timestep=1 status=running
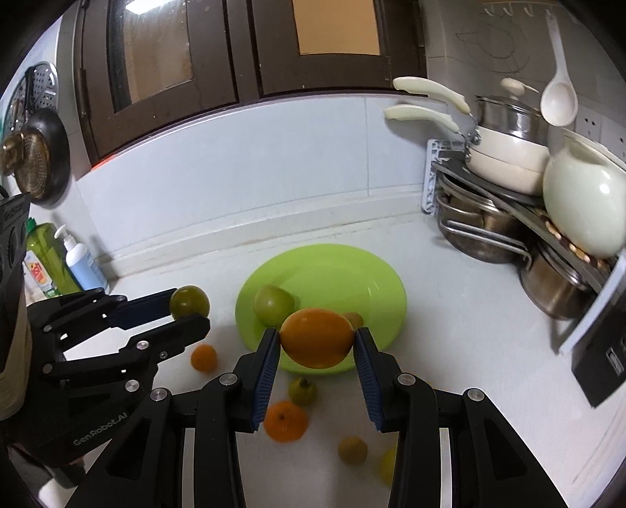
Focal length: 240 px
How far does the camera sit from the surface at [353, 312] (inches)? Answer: 11.7 inches
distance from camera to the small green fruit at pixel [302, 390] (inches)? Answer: 8.1 inches
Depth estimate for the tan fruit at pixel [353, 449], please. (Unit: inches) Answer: 6.3 inches
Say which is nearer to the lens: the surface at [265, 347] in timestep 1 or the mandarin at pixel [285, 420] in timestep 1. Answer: The surface at [265, 347] in timestep 1
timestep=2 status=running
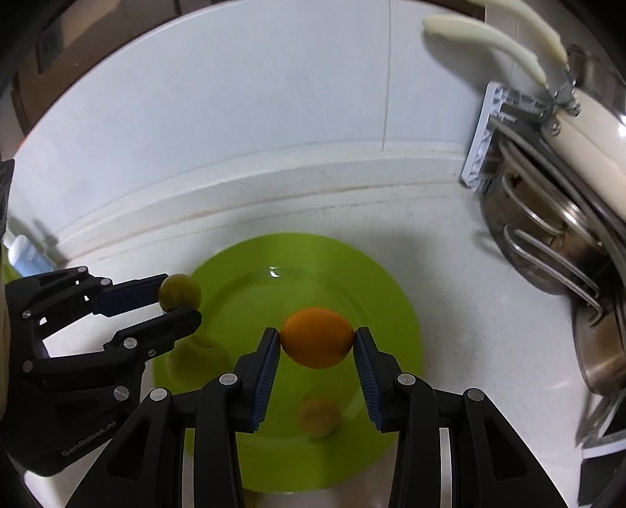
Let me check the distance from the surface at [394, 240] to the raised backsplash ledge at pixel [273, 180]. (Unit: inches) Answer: 6.0 inches
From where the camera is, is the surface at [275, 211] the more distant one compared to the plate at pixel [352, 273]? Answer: Yes
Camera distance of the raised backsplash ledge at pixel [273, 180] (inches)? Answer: 10.5 inches
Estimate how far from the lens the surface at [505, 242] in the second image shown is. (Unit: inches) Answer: 8.3 inches
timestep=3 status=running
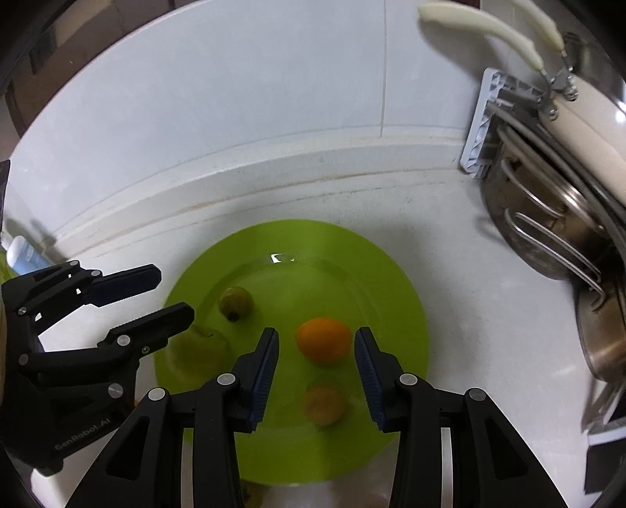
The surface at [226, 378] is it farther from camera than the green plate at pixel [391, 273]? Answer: No
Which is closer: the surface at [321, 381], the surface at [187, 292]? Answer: The surface at [321, 381]
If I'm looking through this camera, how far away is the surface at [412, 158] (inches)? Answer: 10.7 inches
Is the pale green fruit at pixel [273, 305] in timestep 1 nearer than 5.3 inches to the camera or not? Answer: No
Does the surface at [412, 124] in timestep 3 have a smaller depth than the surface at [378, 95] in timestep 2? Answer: No
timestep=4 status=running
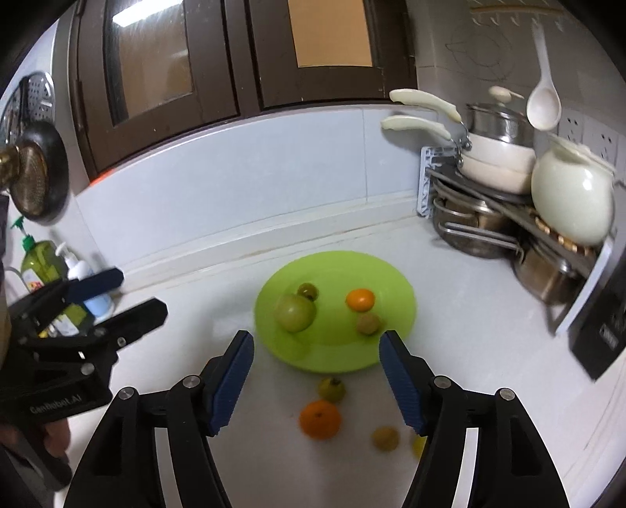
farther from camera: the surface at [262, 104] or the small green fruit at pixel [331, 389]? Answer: The surface at [262, 104]
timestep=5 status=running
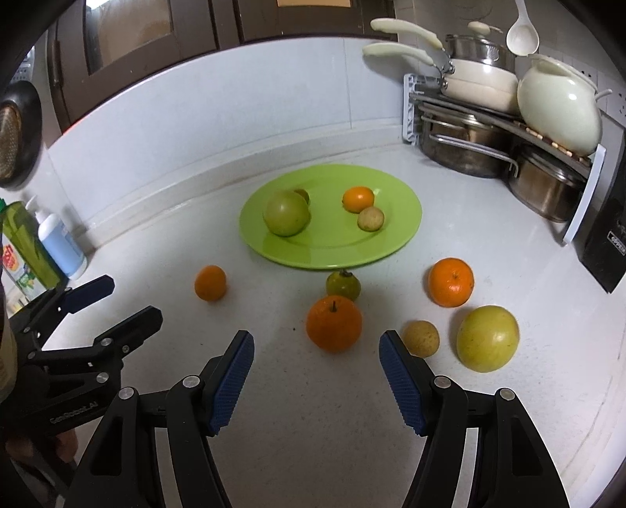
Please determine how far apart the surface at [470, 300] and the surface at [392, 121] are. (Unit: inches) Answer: 17.2 inches
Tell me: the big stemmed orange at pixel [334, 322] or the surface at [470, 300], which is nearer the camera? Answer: The big stemmed orange at pixel [334, 322]
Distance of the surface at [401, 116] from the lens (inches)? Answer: 17.2 inches
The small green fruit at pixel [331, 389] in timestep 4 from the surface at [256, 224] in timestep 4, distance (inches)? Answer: 13.0 inches
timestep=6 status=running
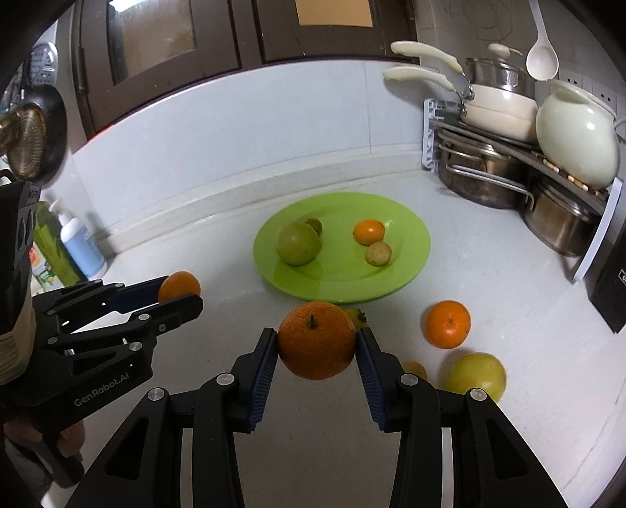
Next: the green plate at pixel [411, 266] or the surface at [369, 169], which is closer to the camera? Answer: The green plate at pixel [411, 266]
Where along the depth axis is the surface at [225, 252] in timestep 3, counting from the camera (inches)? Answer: 8.4 inches
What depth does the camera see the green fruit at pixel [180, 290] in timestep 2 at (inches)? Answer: 4.8 inches
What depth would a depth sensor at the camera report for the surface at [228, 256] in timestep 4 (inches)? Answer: 17.7 inches
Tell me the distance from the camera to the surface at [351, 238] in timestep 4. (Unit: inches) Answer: 18.6 inches
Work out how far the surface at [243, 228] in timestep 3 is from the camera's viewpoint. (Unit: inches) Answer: 10.0 inches
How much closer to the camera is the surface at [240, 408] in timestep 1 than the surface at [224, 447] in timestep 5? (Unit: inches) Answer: 2.3 inches
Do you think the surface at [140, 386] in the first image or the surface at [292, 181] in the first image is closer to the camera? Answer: The surface at [140, 386] in the first image
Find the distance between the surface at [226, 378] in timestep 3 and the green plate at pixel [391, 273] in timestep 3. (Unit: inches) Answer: 5.8 inches
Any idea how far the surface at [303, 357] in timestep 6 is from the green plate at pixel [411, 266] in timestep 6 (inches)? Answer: 7.1 inches
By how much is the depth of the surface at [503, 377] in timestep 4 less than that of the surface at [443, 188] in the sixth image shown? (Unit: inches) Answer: 7.9 inches
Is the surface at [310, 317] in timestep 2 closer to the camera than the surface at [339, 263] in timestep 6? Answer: Yes
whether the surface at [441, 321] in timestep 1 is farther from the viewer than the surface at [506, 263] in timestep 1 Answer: No
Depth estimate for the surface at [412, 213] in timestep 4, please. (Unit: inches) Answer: 20.2 inches
